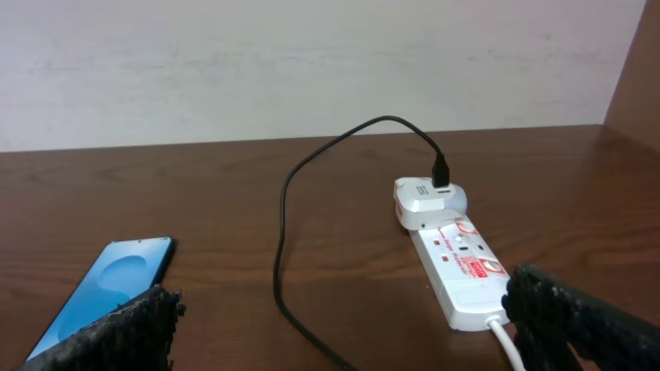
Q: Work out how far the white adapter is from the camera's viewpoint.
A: Approximately 0.291 metres.
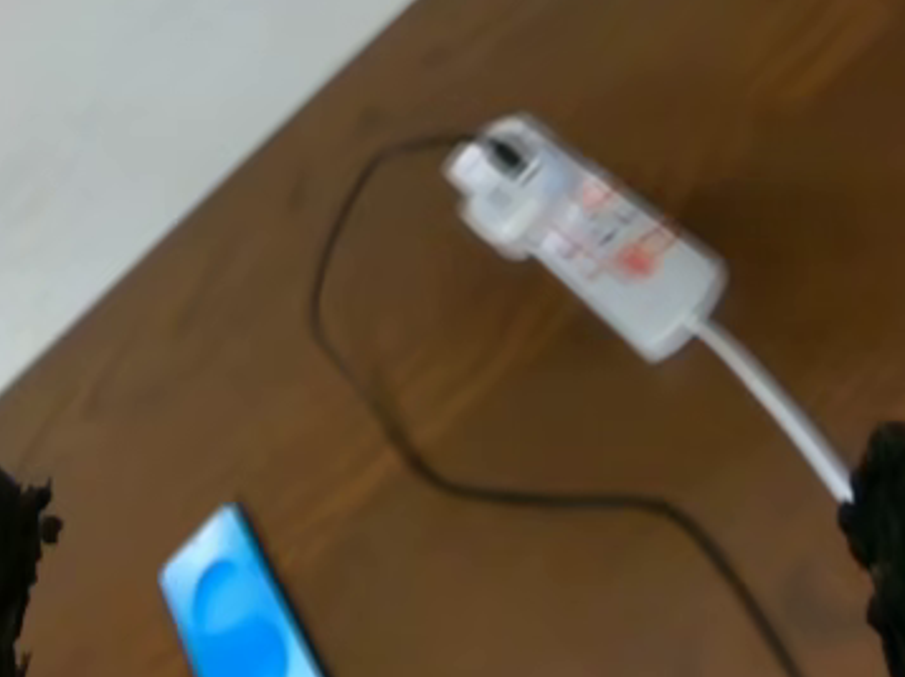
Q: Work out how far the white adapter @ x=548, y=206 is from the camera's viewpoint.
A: Approximately 0.514 metres.
